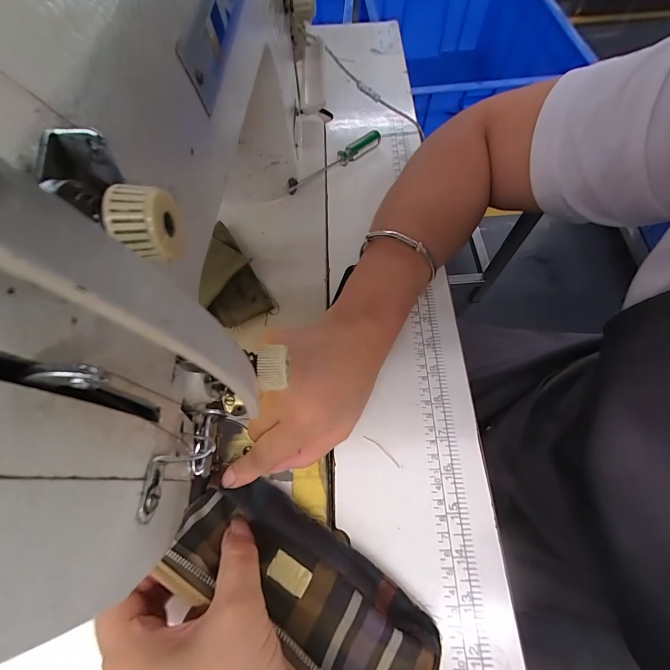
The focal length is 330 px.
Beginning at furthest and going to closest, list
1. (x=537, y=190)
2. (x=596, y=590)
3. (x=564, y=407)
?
(x=564, y=407) → (x=596, y=590) → (x=537, y=190)

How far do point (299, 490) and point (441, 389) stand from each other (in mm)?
135

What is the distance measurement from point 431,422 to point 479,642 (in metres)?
0.13

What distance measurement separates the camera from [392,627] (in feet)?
0.60

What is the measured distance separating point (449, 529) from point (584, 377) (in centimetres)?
29.4

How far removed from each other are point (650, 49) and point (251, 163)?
29.4 centimetres

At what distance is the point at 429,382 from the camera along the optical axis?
10.54 inches

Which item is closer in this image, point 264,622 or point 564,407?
point 264,622

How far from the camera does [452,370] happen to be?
27.2 centimetres

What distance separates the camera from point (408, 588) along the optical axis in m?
0.21

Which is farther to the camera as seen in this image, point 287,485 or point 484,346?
point 484,346

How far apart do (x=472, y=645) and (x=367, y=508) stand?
0.312ft

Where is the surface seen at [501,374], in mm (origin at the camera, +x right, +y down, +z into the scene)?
(212, 50, 419)

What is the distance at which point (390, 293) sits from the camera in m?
0.25

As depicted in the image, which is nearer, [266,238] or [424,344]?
[424,344]

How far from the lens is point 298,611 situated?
7.46 inches

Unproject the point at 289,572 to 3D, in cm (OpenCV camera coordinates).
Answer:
(-2.7, 14.4, 19.8)

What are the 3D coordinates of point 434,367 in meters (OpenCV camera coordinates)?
(0.083, 0.027, 0.273)

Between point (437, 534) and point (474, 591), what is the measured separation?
36 millimetres

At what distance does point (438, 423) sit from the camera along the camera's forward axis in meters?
0.25

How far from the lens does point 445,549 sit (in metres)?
0.22

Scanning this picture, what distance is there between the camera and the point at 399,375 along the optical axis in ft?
0.89

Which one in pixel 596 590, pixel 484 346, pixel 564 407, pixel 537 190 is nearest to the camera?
pixel 537 190
